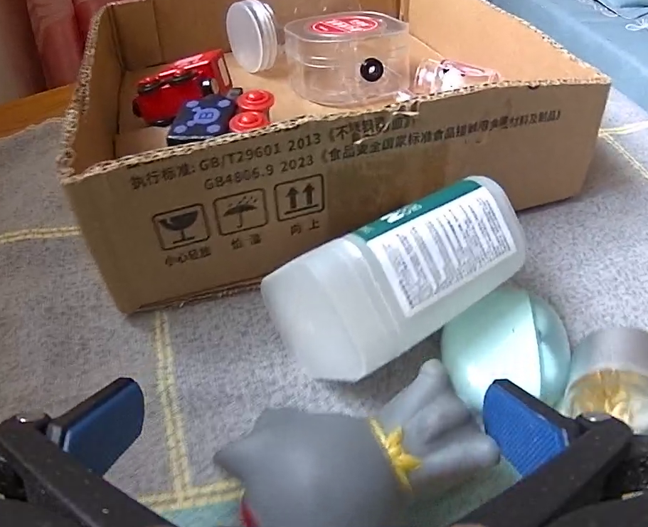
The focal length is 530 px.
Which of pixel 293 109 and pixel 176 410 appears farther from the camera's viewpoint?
pixel 293 109

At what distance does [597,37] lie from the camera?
0.766 m

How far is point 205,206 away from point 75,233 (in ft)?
0.352

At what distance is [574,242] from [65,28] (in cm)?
64.0

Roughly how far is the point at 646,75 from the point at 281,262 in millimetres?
744

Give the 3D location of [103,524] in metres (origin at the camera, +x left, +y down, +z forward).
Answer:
(0.029, 0.035, 0.061)

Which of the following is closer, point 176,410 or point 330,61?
point 176,410

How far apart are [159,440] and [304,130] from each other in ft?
0.416

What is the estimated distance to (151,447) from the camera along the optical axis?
18.2cm

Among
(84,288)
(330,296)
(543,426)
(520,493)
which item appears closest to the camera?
(520,493)

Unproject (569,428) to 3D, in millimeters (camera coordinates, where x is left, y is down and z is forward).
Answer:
(-51, 34, 98)

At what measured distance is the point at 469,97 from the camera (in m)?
0.202

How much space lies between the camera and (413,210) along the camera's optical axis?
17.6 centimetres

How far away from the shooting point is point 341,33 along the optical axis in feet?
0.987

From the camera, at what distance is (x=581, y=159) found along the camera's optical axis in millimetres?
252

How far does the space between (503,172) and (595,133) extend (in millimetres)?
59

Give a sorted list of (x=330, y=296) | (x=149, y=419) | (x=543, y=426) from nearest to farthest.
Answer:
1. (x=543, y=426)
2. (x=330, y=296)
3. (x=149, y=419)

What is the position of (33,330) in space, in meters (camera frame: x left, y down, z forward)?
(0.132, 0.031, 0.215)

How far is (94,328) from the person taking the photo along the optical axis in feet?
0.716

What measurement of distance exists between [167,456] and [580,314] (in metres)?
0.185

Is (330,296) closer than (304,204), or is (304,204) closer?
(330,296)

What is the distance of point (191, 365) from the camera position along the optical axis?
0.208m

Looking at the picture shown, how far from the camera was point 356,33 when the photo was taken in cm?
29.6
